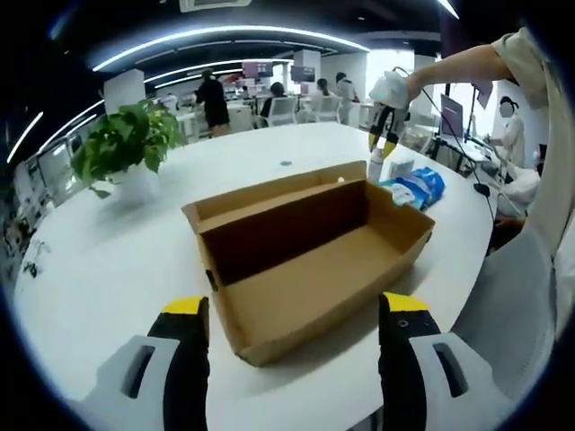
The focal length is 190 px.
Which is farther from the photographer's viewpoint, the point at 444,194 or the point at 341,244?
the point at 444,194

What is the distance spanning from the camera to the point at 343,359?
16.8 cm

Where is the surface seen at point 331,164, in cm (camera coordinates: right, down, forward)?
(11.8, -15.9, 59.5)

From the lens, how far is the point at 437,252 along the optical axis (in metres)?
0.289

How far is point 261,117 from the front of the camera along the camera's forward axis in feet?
8.274

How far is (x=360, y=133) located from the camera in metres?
1.008

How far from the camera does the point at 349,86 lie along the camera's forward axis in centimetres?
308.8

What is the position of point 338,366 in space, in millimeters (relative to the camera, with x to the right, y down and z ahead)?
(50, 175, 161)

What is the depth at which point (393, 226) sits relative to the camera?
29.6 cm

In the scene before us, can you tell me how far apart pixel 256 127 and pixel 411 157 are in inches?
108.86

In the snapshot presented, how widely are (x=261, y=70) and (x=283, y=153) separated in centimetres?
309.7

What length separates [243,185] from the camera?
1.600 feet

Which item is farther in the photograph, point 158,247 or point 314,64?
point 314,64

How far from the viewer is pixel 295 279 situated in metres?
0.262

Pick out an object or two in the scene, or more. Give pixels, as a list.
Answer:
- potted plant [125, 143]
- white table [118, 260]

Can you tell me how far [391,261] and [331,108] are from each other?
332.0 centimetres

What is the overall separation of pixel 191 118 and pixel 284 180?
9.988 ft

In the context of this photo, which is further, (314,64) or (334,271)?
(314,64)
